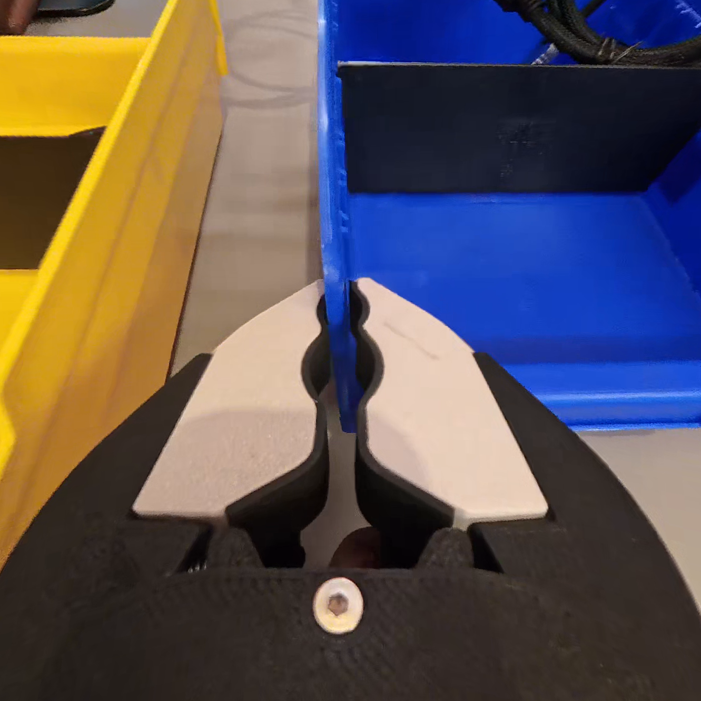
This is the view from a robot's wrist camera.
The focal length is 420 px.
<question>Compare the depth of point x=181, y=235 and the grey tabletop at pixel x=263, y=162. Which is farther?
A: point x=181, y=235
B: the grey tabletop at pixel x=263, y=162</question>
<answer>B</answer>
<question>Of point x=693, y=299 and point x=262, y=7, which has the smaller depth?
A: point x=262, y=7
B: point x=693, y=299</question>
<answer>B</answer>
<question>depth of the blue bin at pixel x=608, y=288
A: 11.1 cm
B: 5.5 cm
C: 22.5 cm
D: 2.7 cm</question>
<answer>C</answer>
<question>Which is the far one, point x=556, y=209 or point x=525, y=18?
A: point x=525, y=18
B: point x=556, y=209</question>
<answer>B</answer>
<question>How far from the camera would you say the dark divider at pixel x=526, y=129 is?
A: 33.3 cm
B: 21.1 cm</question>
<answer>B</answer>
